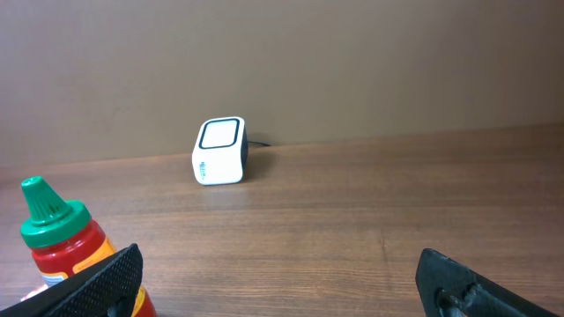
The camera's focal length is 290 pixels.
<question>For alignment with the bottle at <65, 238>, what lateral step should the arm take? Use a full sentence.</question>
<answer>Measured left/right from the fingertips, the bottle at <65, 238> sits 5.7in left.</answer>
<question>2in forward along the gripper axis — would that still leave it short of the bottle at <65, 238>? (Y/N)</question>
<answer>Y.</answer>
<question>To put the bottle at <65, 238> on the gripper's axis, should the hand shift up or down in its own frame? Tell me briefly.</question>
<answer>Shift down.</answer>
